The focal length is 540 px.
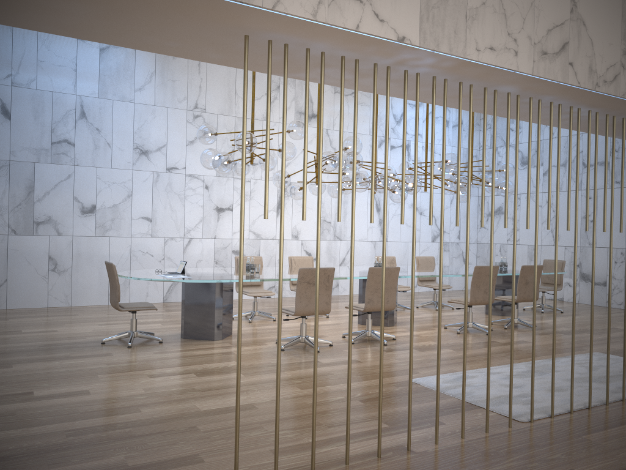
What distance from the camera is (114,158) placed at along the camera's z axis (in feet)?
32.6

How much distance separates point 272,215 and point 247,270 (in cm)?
418

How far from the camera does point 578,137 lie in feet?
14.3

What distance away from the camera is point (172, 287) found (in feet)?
34.5

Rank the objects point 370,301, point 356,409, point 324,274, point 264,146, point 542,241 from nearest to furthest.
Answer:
point 356,409, point 324,274, point 370,301, point 264,146, point 542,241

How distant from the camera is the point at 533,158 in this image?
13069 millimetres

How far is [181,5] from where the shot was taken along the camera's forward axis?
8.76 ft

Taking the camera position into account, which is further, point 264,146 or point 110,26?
point 264,146

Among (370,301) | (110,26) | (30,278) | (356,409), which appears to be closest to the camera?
(110,26)

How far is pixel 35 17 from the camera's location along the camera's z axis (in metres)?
2.87

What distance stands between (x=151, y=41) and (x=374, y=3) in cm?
131

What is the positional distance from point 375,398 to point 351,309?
5.49 feet

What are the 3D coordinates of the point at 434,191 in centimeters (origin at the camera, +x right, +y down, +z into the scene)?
(309, -111, 1380)

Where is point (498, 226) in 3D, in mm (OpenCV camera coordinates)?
(4781, -228, 13969)

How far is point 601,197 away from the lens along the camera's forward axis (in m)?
11.6

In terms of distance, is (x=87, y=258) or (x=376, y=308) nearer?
(x=376, y=308)

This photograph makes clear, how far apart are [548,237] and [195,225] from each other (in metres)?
8.07

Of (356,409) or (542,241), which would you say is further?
(542,241)

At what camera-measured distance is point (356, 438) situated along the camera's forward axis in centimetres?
371

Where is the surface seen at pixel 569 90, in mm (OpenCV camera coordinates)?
(1907, -1070, 4031)

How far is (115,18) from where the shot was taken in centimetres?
285

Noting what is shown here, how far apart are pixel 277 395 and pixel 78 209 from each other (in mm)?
7833

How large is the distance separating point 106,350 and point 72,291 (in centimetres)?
394
